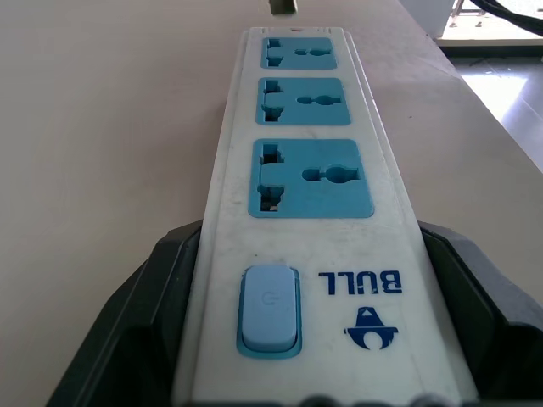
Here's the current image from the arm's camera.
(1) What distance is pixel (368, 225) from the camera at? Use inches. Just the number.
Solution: 3.4
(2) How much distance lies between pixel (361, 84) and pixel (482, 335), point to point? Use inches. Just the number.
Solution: 4.1
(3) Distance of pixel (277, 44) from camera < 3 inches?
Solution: no
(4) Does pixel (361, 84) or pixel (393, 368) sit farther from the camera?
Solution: pixel (361, 84)
